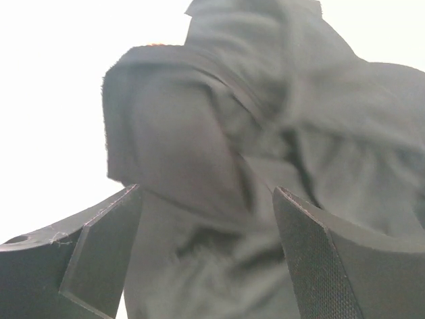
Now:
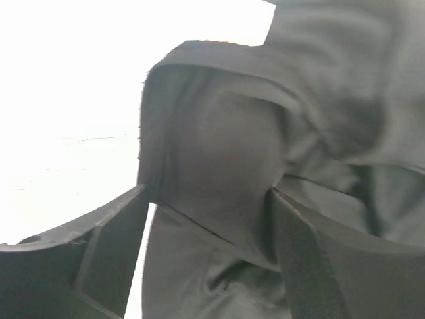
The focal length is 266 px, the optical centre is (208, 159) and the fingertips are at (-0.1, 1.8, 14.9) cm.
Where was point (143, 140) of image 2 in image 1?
[108, 132]
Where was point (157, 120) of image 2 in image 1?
[116, 115]
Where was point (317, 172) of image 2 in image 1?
[252, 141]
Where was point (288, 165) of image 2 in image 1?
[227, 138]
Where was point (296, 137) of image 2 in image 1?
[228, 114]
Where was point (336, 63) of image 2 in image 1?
[246, 52]
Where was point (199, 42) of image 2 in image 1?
[142, 47]
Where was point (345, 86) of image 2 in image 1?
[258, 69]
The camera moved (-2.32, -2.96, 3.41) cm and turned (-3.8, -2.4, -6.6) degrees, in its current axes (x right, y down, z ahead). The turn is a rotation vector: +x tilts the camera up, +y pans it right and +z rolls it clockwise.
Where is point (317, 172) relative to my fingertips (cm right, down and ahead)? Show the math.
In image 1: (252, 141)
Lens distortion: small
Without the rotation = (252, 141) rotated by (3.8, 2.4, 6.6) degrees = (267, 129)
Disparity in x = 267 - 317 = -50 px
Pixels from centre = 267 - 208 = 59 px
Depth = (focal length · move right - pixels from centre · move ahead) / disparity = (266 · (-2.32) - 59 · 3.41) / (-50) = (-617.12 - 201.19) / (-50) = -818.31 / (-50) = 16.4 cm
Right of the camera = (x - centre x) · depth / focal length = (317 - 208) · 16.4 / 266 = 6.7 cm
Down from the camera = (y - centre y) · depth / focal length = (172 - 159) · 16.4 / 266 = 0.8 cm
From the fingertips = (right, down, depth) - fingertips = (6.7, 0.8, 16.4) - (-0.1, 1.8, 14.9) = (6.8, -1.0, 1.5) cm
Between the fingers? no
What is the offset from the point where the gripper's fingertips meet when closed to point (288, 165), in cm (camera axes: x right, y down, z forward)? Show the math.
In image 1: (227, 138)
Lens distortion: small
Without the rotation = (227, 138) rotated by (3.8, 2.4, 6.6) degrees = (242, 123)
Disparity in x = 242 - 288 = -46 px
Pixels from centre = 242 - 208 = 34 px
Depth = (focal length · move right - pixels from centre · move ahead) / disparity = (266 · (-2.32) - 34 · 3.41) / (-46) = (-617.12 - 115.94) / (-46) = -733.06 / (-46) = 15.9 cm
Right of the camera = (x - centre x) · depth / focal length = (288 - 208) · 15.9 / 266 = 4.8 cm
Down from the camera = (y - centre y) · depth / focal length = (165 - 159) · 15.9 / 266 = 0.4 cm
From the fingertips = (right, down, depth) - fingertips = (4.8, 0.4, 15.9) - (-0.1, 1.8, 14.9) = (4.9, -1.4, 1.0) cm
Between the fingers? no
